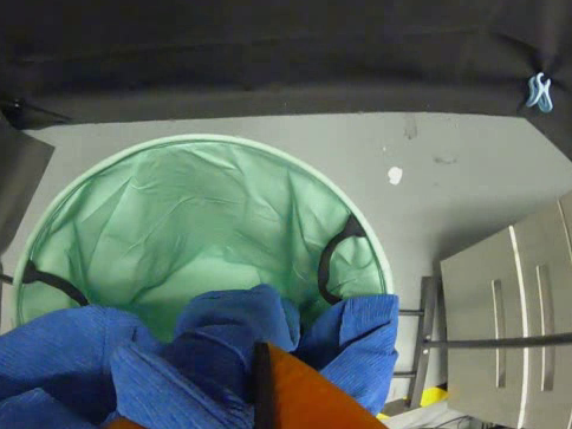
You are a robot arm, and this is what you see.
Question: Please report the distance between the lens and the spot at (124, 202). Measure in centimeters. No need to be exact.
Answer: around 46 cm

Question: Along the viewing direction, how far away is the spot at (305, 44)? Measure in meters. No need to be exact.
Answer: around 0.79 m

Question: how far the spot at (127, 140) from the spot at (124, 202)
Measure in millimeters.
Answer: around 659 mm

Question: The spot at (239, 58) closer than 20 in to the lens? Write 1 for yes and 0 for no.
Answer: 0

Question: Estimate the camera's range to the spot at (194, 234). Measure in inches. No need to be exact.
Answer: around 25 in

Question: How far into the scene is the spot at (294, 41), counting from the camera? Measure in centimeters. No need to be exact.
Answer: around 78 cm

